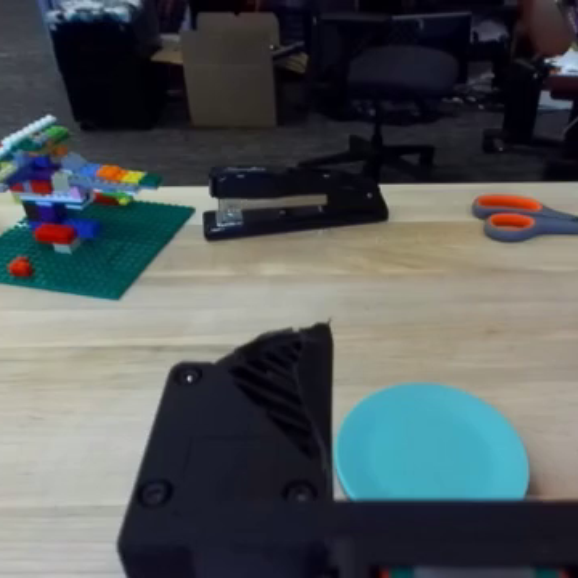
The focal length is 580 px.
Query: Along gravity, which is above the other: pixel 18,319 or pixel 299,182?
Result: Pixel 299,182.
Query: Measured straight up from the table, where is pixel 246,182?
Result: 3.7 centimetres.
